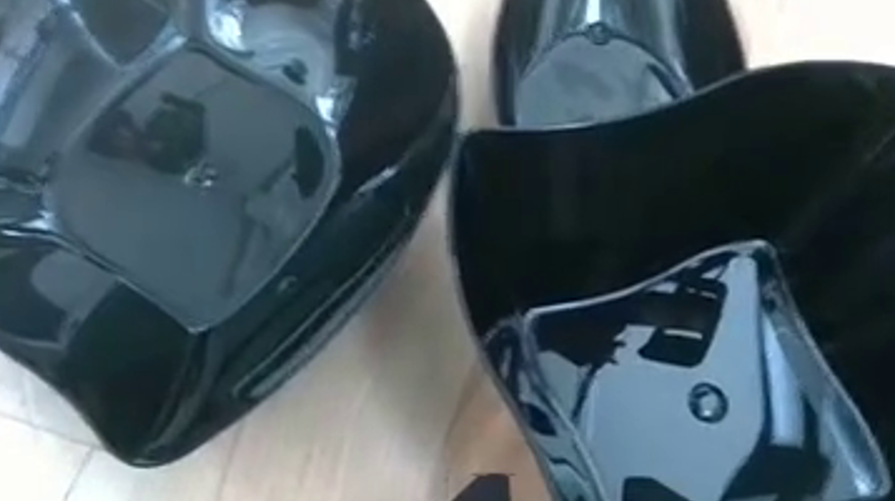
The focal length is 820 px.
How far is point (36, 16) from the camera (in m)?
0.129
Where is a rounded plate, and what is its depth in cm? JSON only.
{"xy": [151, 166], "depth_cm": 13.6}
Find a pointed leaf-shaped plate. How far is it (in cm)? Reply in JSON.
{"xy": [595, 16], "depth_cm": 15.7}
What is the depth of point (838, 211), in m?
0.129
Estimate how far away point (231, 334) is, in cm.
12.7
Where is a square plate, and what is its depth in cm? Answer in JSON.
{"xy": [788, 392], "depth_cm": 13.3}
